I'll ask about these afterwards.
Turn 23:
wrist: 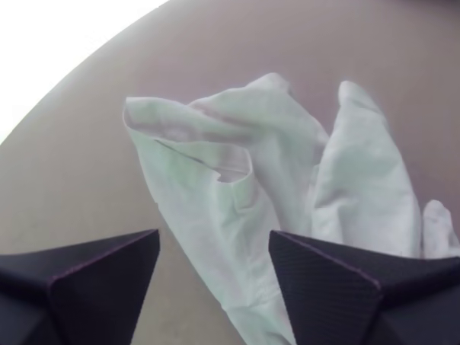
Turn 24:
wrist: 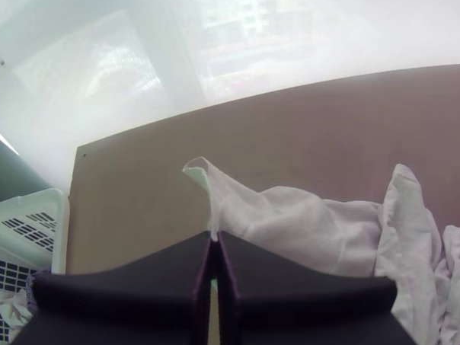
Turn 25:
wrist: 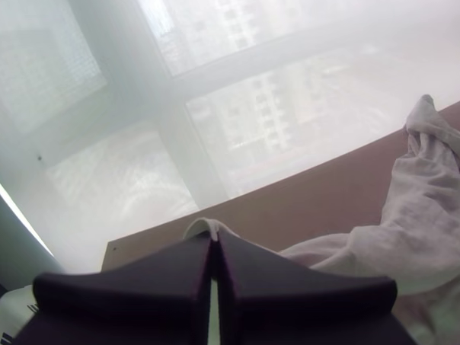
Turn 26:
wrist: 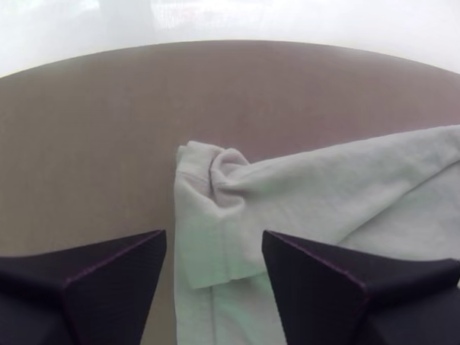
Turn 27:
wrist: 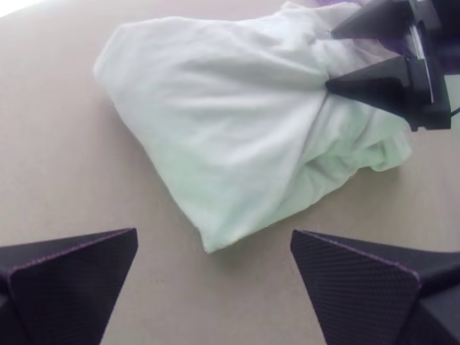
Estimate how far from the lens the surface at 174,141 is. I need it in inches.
About 5.1 inches from the camera.
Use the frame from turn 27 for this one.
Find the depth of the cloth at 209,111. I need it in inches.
5.3 inches.
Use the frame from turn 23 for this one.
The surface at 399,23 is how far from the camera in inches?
It's roughly 10.0 inches from the lens.
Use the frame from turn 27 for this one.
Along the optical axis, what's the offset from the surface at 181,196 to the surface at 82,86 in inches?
Something like 1.5 inches.
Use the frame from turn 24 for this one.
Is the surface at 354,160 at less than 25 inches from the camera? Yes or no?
Yes
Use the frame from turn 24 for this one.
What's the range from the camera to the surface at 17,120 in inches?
Depth: 21.7 inches.
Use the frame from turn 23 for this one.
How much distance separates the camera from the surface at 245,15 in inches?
Depth: 10.7 inches.
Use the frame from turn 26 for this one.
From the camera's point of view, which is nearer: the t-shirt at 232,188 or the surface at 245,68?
Pretty sure it's the t-shirt at 232,188.
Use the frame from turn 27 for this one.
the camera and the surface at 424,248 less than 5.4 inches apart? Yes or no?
No
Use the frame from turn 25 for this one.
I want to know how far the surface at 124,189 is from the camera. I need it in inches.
Close to 25.1 inches.
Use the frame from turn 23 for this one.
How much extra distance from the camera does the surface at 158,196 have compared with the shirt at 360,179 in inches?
Roughly 1.9 inches farther from the camera.
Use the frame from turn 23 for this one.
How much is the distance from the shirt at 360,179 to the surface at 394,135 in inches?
That's roughly 3.6 inches.
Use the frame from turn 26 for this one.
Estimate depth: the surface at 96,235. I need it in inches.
Depth: 5.5 inches.
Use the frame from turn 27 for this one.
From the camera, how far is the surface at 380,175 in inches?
Somewhere near 10.3 inches.
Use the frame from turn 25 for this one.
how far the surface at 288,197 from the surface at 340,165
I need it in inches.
I get 4.3 inches.
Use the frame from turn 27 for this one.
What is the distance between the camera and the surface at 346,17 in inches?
It's about 8.7 inches away.
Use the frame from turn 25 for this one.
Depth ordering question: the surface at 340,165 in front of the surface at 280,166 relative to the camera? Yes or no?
Yes
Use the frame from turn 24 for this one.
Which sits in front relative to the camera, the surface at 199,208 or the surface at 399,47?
It looks like the surface at 199,208 is nearer.
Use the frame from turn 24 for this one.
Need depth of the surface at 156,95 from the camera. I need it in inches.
It's about 24.2 inches away.
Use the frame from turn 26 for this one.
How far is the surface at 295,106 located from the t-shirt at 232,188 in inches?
roughly 3.3 inches
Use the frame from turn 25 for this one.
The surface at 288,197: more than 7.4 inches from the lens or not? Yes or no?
Yes
